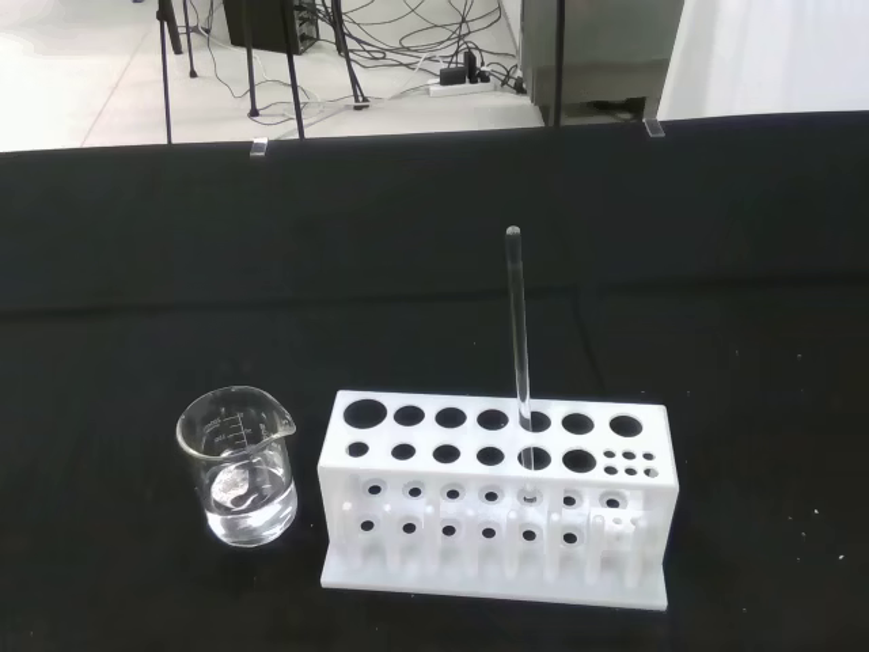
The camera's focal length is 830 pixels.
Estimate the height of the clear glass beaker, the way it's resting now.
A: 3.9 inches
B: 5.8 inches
A
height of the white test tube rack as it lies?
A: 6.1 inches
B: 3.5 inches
B
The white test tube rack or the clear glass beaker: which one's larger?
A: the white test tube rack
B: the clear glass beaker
A
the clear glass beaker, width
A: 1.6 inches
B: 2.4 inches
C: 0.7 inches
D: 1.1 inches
B
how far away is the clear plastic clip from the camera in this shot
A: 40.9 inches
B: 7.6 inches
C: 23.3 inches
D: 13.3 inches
A
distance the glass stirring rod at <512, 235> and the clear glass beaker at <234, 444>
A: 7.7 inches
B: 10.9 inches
B
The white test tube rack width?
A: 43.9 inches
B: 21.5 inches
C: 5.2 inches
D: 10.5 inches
C
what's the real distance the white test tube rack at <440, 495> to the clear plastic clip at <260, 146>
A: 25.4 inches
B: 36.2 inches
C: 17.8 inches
A
